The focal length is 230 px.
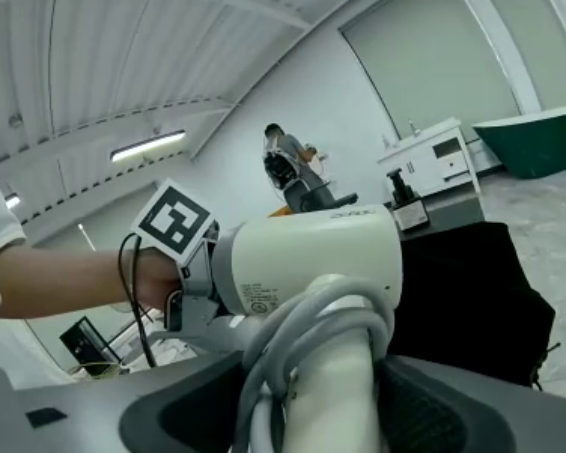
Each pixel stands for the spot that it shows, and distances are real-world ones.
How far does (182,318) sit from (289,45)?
143.47 inches

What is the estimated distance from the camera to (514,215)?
1262mm

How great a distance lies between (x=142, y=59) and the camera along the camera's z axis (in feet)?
6.324

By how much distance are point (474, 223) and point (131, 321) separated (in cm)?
508.5

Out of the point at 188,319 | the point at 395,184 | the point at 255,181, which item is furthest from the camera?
the point at 255,181

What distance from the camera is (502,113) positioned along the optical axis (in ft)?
6.043

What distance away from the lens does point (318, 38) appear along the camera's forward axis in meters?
2.697

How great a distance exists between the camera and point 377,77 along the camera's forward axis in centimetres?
258.6

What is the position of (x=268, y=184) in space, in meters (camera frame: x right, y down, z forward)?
(-0.275, -0.798, 4.317)

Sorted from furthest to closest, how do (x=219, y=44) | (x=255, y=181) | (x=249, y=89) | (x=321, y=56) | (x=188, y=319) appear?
1. (x=255, y=181)
2. (x=249, y=89)
3. (x=321, y=56)
4. (x=219, y=44)
5. (x=188, y=319)

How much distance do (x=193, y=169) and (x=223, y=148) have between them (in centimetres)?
116.3

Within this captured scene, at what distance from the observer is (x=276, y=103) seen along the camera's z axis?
3.519m

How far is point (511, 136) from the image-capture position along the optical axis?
1427 mm

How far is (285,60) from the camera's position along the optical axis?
10.203ft

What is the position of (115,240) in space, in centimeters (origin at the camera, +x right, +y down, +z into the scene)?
(-331.4, 21.8, 406.1)

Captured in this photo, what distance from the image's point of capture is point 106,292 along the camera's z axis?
0.206 m

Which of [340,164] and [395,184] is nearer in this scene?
[395,184]

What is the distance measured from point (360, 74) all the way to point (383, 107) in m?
0.546

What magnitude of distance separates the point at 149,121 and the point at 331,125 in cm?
255.8

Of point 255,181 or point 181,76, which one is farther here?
point 255,181

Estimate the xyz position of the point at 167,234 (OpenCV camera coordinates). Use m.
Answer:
(-0.108, 0.006, 0.206)

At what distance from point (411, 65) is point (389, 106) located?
603mm
